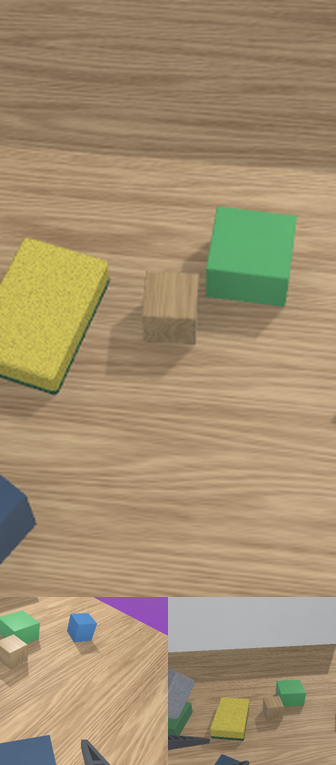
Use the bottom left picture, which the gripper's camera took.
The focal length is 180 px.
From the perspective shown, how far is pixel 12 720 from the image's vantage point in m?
0.256

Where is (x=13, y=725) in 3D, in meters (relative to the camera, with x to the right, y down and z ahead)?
(-0.105, 0.067, 0.251)

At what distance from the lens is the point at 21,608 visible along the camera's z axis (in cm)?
47.9

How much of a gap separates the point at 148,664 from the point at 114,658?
82 mm

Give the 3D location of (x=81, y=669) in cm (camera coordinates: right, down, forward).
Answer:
(-0.6, -2.5, 37.0)

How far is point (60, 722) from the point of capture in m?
0.276

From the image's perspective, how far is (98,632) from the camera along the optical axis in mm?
484

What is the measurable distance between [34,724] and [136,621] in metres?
0.466

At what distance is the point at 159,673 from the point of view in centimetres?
42.3

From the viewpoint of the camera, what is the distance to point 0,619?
350 mm

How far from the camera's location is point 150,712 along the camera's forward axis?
1.108 ft

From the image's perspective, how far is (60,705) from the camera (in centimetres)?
29.8

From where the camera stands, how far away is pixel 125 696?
34.9 cm

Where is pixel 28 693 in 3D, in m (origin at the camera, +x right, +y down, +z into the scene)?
(-0.096, 0.022, 0.296)
